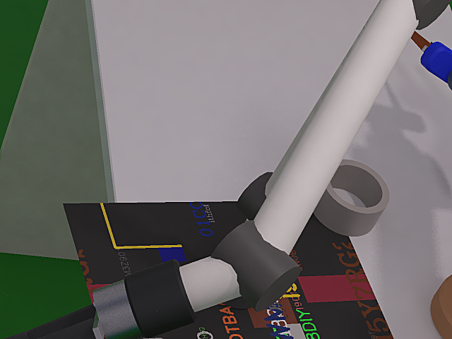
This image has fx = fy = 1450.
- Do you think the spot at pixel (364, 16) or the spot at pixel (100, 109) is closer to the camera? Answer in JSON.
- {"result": "spot at pixel (100, 109)"}
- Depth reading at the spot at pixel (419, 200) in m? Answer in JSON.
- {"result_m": 2.04}
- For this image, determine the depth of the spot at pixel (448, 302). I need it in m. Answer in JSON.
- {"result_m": 1.87}
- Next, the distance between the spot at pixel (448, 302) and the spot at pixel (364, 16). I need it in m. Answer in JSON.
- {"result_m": 0.60}
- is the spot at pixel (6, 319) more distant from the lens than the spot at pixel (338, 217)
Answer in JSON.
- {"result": true}
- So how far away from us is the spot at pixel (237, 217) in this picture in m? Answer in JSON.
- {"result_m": 1.90}
